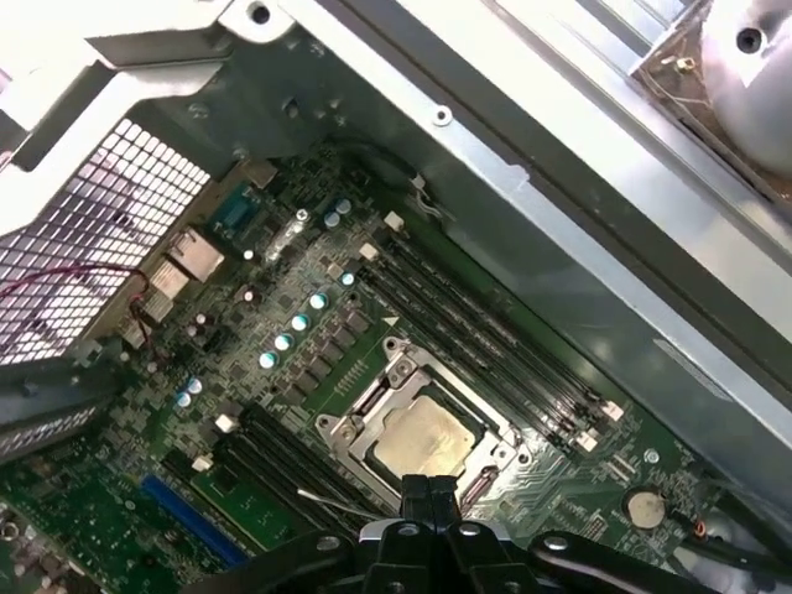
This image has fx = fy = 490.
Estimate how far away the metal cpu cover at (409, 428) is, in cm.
25.9
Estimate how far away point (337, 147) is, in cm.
26.5
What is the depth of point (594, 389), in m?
0.260
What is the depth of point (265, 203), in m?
0.265
